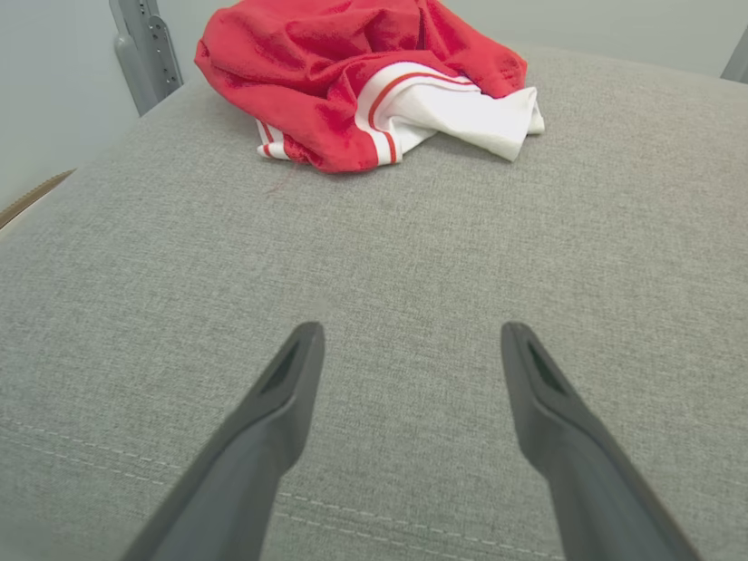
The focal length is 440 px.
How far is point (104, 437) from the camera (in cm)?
18.1
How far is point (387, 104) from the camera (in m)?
0.27
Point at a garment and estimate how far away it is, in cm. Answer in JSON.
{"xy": [356, 75], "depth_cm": 26.3}
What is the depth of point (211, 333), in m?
0.20
